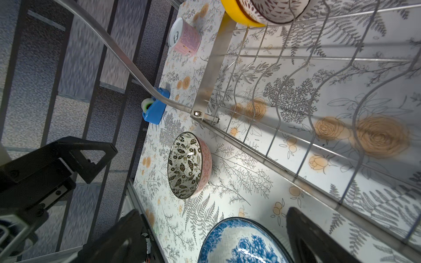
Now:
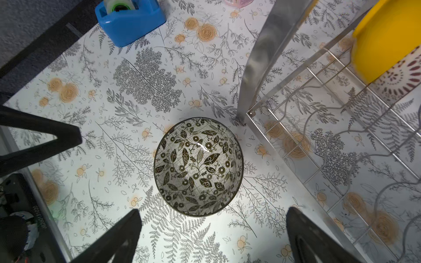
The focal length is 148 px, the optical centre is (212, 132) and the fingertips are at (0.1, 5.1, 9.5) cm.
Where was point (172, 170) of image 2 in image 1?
[183, 177]
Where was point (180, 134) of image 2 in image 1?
[179, 152]
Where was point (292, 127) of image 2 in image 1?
[247, 99]
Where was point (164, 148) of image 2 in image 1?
[171, 164]
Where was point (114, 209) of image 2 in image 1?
[173, 218]
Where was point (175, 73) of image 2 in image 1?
[179, 118]
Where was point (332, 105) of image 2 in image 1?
[271, 55]
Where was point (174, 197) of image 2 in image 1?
[182, 192]
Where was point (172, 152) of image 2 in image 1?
[181, 165]
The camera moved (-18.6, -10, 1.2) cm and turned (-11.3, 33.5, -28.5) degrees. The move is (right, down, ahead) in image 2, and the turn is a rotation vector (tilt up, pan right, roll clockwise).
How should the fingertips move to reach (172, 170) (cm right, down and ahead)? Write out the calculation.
Same point in image 1: (183, 177)
Lens distortion: small
Corrected for the turn = (183, 177) rotated by (11.3, -33.5, 28.5) degrees = (53, 105)
Parallax in x = 53 − 172 = -119 px
Pixels from centre = 53 − 212 = -159 px
Depth = (focal length × move right − pixels from centre × move ahead) ÷ parallax = (148 × (-18.6) − (-159) × 1.2) ÷ (-119) = (-2752.8 − (-190.8)) ÷ (-119) = -2562 ÷ (-119) = 21.5 cm
Right of the camera ≈ -5.9 cm
Down from the camera ≈ 5.1 cm
From the fingertips = (right, down, depth) − fingertips = (-5.9, 5.1, 21.5) − (0.1, 5.1, 9.5) = (-6.0, 0.0, 12.0) cm
Between the fingers? no
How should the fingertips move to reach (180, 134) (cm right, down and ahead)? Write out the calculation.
Same point in image 1: (179, 152)
Lens distortion: small
Corrected for the turn = (179, 152) rotated by (11.3, -33.5, 28.5) degrees = (62, 71)
Parallax in x = 62 − 180 = -118 px
Pixels from centre = 62 − 212 = -150 px
Depth = (focal length × move right − pixels from centre × move ahead) ÷ parallax = (148 × (-18.6) − (-150) × 1.2) ÷ (-118) = (-2752.8 − (-180)) ÷ (-118) = -2572.8 ÷ (-118) = 21.8 cm
Right of the camera = (x − centre x) × depth ÷ focal length = (180 − 212) × 21.8 ÷ 148 = -4.7 cm
Down from the camera = (y − centre y) × depth ÷ focal length = (134 − 132) × 21.8 ÷ 148 = 0.3 cm
From the fingertips = (right, down, depth) − fingertips = (-4.7, 0.3, 21.8) − (0.1, 5.1, 9.5) = (-4.8, -4.8, 12.3) cm
Between the fingers? no
